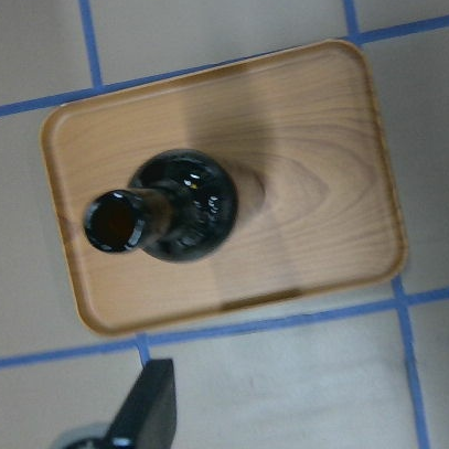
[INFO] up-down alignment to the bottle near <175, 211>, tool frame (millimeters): up by 32
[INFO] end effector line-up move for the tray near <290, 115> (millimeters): left by 10, then up by 89
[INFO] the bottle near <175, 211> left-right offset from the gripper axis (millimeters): left by 72
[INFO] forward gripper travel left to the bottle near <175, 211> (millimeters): 115
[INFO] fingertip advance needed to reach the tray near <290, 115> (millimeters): 320
